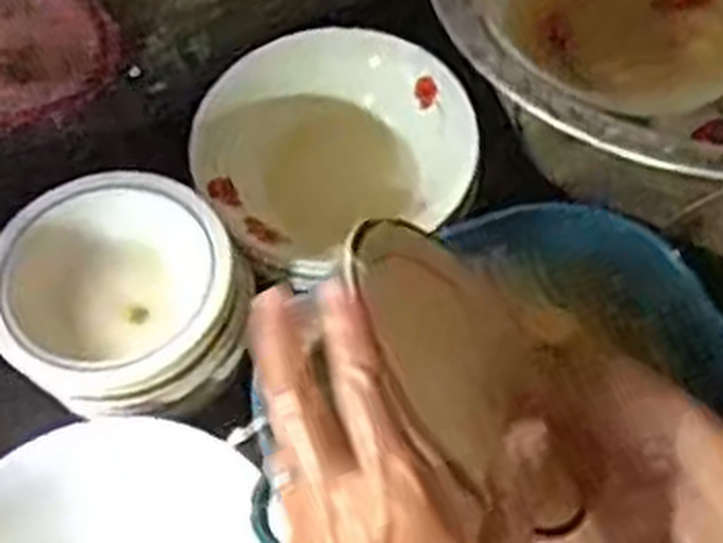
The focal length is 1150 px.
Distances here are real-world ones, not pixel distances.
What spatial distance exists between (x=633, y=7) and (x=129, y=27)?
26.5 centimetres

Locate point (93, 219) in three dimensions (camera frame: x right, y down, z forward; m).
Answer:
(-0.129, -0.025, 0.555)

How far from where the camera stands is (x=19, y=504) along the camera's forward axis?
531 mm

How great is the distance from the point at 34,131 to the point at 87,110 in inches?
1.10

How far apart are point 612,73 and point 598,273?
116mm

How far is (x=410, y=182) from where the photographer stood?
2.046ft

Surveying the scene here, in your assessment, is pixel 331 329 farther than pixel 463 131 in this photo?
No

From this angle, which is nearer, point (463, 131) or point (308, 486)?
point (308, 486)

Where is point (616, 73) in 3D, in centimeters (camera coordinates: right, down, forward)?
(13.4, -10.4, 60.4)

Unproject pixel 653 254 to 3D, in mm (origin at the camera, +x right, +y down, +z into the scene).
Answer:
(137, -8, 539)

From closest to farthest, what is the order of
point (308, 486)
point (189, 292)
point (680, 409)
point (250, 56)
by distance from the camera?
1. point (308, 486)
2. point (680, 409)
3. point (189, 292)
4. point (250, 56)

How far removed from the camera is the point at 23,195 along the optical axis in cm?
56.6

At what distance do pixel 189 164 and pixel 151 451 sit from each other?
0.487ft

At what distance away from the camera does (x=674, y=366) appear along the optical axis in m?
0.55

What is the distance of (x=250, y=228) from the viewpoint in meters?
0.59

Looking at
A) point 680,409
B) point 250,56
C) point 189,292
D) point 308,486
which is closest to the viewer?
point 308,486

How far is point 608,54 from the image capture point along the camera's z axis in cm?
60.7

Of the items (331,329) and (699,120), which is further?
(699,120)

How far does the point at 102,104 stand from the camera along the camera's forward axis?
571 millimetres

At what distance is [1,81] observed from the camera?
0.56 metres

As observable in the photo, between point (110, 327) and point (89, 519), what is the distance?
90mm

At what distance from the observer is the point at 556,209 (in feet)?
1.84

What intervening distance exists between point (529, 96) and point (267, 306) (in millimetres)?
152
